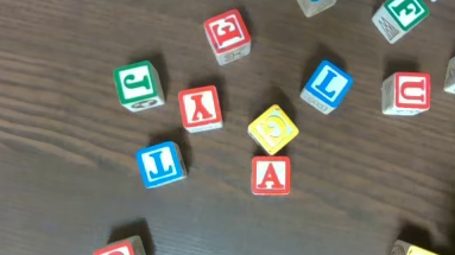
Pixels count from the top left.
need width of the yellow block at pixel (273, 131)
about 31 mm
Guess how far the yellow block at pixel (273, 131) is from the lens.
about 306 mm
